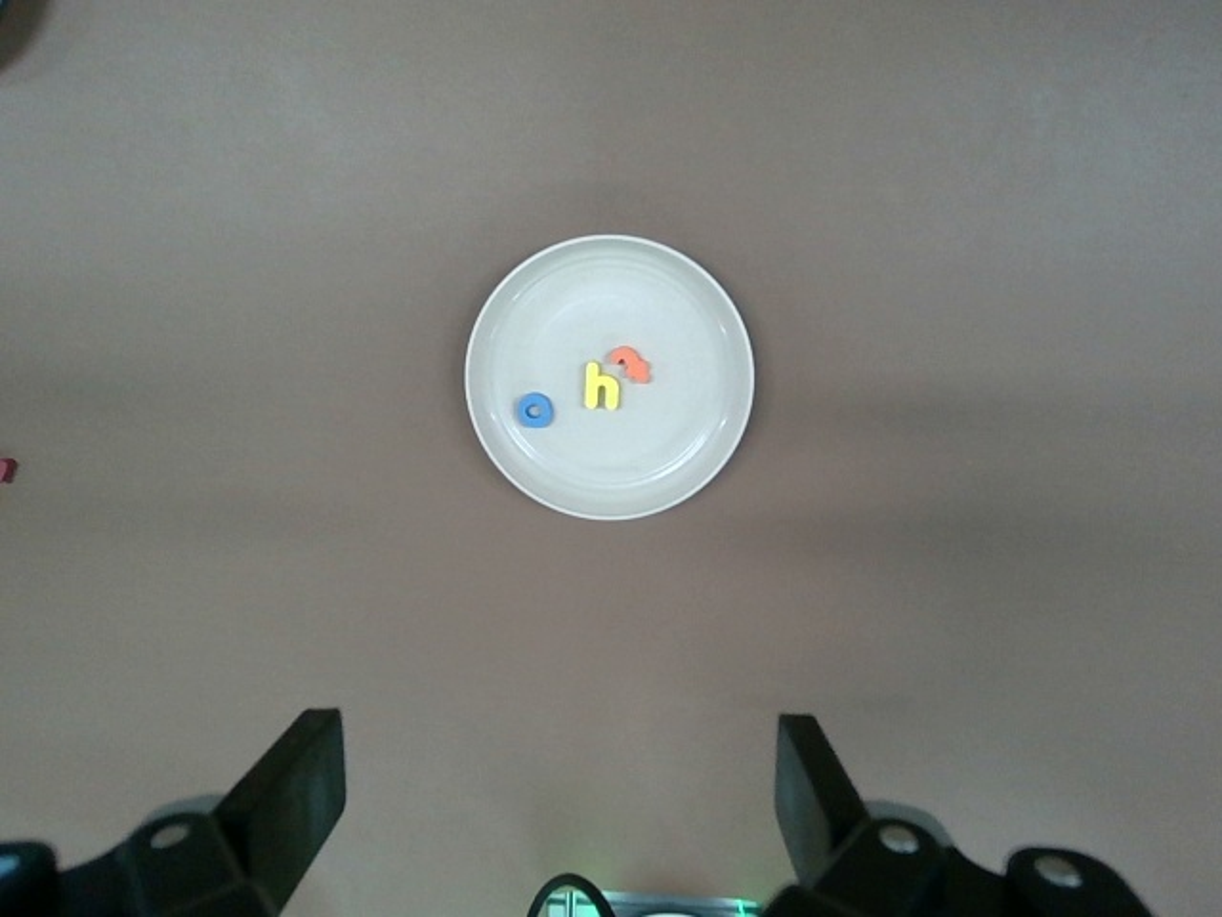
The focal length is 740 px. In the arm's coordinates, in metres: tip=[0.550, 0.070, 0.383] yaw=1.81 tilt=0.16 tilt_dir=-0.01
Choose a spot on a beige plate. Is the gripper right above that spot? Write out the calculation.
Beige plate: at (640, 469)
Going straight down, the gripper lands at: (615, 401)
Offset right in the picture ≈ 0.018 m
Offset up in the picture ≈ -0.051 m
Picture right, in the arm's axes = (cos(yaw), sin(yaw)) = (cos(1.81), sin(1.81)) = (-0.237, 0.972)
Picture up, in the arm's axes = (-sin(yaw), cos(yaw)) = (-0.972, -0.237)
Move = offset right × picture right + offset up × picture up = 0.018 × (-0.237, 0.972) + (-0.051) × (-0.972, -0.237) = (0.045, 0.030) m
Target = tip + move = (0.550, 0.070) + (0.045, 0.030) = (0.595, 0.100) m
Length of the move = √(0.045² + 0.030²) = 0.054 m
Lined up (within 0.02 m)? 0.054 ≥ 0.02, so no
